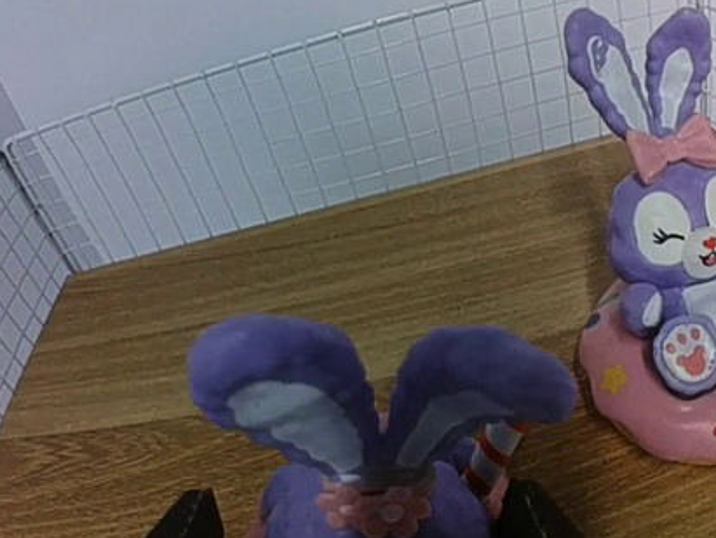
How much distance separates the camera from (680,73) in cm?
12.1

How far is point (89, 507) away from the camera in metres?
0.152

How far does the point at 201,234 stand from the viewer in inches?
27.73

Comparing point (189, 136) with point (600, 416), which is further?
point (189, 136)

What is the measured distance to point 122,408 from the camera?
0.181 m

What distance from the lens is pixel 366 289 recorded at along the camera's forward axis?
19.5 cm

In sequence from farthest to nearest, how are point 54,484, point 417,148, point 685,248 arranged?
point 417,148 → point 54,484 → point 685,248

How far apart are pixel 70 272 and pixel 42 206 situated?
0.114 ft

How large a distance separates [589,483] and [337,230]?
0.136m

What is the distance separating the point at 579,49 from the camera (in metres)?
0.120

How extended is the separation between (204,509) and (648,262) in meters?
0.099

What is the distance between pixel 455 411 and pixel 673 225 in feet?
0.262

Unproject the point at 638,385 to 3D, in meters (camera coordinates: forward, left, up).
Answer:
(0.116, -0.059, -0.026)

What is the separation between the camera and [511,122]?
53.4 centimetres

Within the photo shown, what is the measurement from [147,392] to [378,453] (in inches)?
5.26

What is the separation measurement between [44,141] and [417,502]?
735mm

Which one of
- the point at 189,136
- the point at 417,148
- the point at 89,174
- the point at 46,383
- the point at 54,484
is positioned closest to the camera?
the point at 54,484

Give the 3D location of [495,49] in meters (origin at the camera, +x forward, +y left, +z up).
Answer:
(0.487, -0.120, 0.190)

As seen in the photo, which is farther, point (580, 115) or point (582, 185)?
point (580, 115)

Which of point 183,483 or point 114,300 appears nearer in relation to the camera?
point 183,483

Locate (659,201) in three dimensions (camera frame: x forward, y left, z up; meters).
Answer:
(0.116, -0.064, 0.014)

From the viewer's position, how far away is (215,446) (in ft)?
0.528

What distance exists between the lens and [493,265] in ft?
0.617
